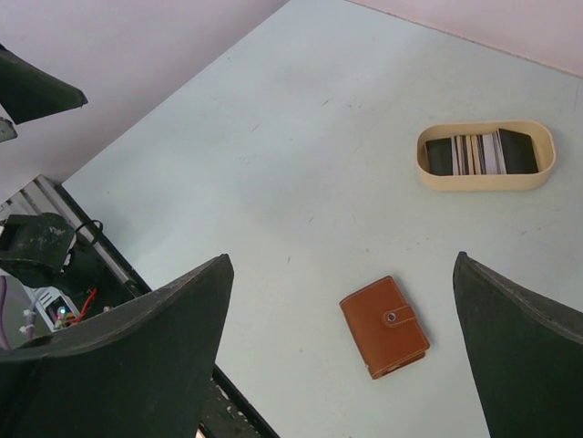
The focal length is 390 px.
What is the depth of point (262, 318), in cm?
53.8
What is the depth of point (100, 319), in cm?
8.7
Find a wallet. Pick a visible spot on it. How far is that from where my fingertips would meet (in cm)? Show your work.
Where the fingertips would meet: pixel (341, 263), depth ≈ 14.9 cm
Wallet: pixel (389, 338), depth ≈ 47.1 cm
Ahead = object depth - fingertip depth = 47.1 - 14.9 = 32.2 cm
Right of the fingertips ≈ 5.4 cm
Down from the fingertips ≈ 12.5 cm
Total distance = sqrt(ahead^2 + right^2 + down^2) = sqrt(32.2^2 + 5.4^2 + 12.5^2) = 35.0 cm
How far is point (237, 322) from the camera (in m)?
0.54
